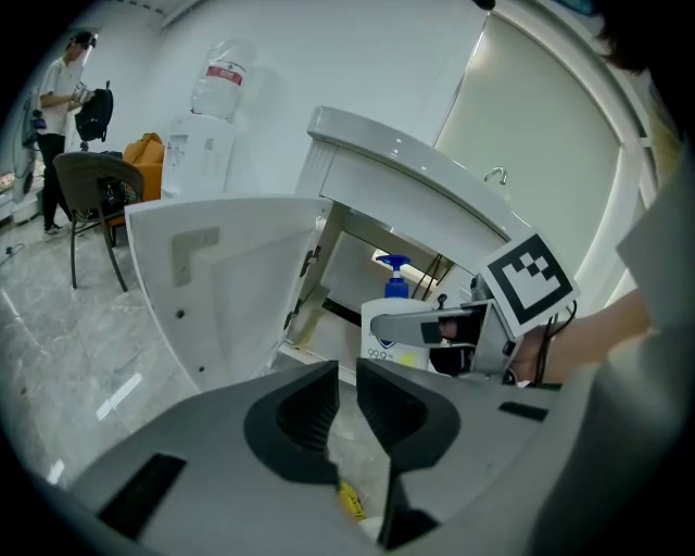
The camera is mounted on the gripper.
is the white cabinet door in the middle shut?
no, it's open
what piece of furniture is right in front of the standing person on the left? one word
chair
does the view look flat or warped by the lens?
warped, like a fisheye
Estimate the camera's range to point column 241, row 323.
Around 7.7 inches.
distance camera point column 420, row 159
Around 7.8 inches.
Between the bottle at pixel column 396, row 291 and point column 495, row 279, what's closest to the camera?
Point column 495, row 279.
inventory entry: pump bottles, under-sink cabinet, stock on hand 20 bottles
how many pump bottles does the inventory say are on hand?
20 bottles
